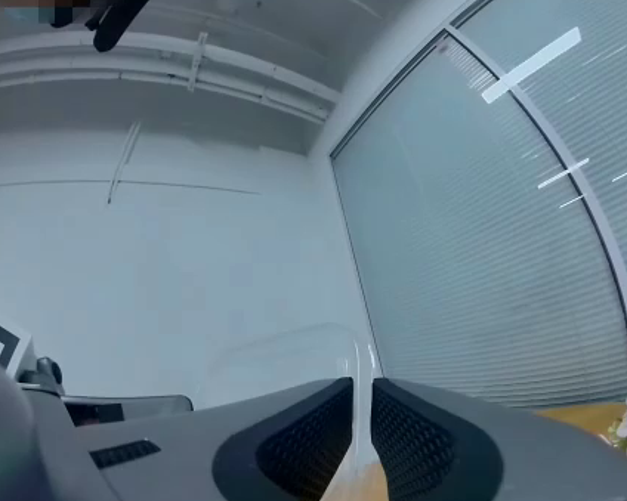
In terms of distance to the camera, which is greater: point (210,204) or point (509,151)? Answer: Point (210,204).
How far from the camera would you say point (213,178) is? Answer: 1317 millimeters.
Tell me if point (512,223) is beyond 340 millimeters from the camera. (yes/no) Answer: Yes.
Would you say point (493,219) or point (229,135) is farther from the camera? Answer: Point (229,135).
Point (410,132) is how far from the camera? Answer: 906 millimeters.
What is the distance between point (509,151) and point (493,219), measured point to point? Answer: 246 millimeters.
